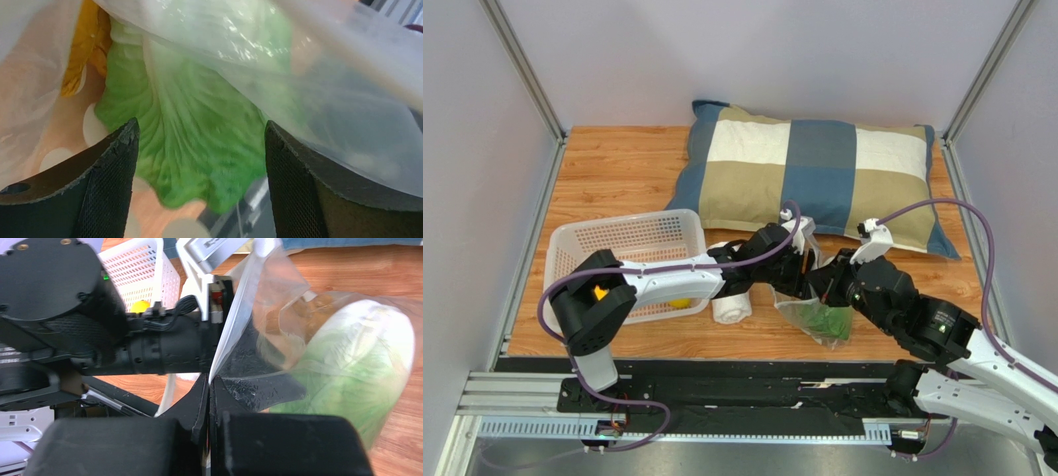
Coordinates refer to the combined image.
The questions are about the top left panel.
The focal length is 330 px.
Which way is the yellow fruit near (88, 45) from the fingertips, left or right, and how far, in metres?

0.066 metres to the left, roughly.

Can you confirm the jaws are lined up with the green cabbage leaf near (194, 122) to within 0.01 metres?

no

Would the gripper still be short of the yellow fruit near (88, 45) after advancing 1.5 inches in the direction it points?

yes

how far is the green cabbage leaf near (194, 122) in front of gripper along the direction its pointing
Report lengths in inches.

About 0.7 inches along the axis.

